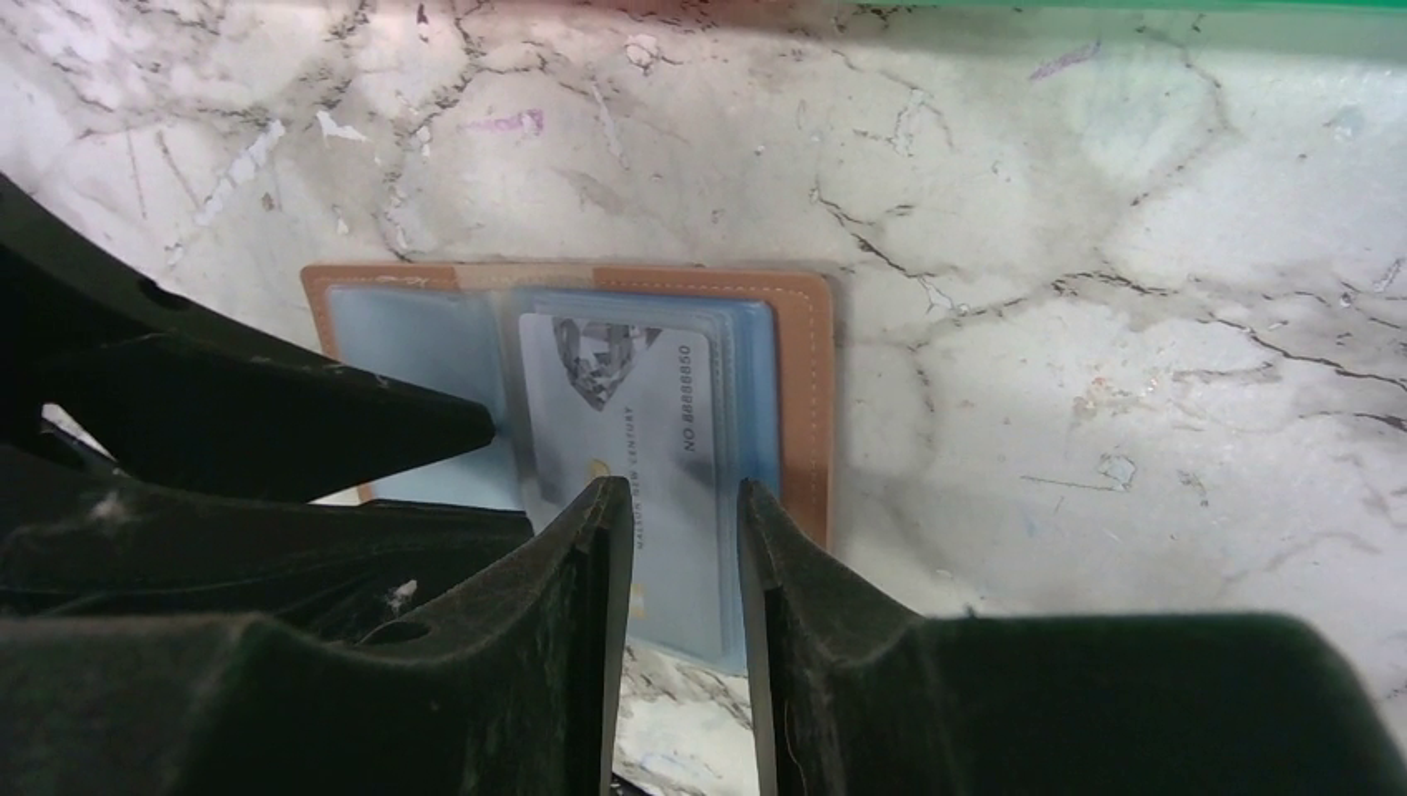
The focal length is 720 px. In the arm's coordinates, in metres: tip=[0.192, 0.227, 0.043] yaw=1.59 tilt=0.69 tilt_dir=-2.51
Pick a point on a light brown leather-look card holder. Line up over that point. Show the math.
Light brown leather-look card holder: pixel (793, 291)
Going straight down, the gripper lands at: (718, 462)
Gap right in the image ≈ 0.015 m
Gap up in the image ≈ 0.040 m
Image right, in the arm's axes = (cos(yaw), sin(yaw)) = (cos(1.59), sin(1.59)) = (-0.019, 1.000)
Image up, in the arm's axes = (-sin(yaw), cos(yaw)) = (-1.000, -0.019)
Move = gap right × image right + gap up × image up = 0.015 × (-0.019, 1.000) + 0.040 × (-1.000, -0.019) = (-0.040, 0.014) m
New position = tip + move = (0.192, 0.227) + (-0.040, 0.014) = (0.152, 0.241) m
Length of the move = √((-0.040)² + 0.014²) = 0.042 m
Lined up already (within 0.02 m)? 0.042 ≥ 0.02, so no
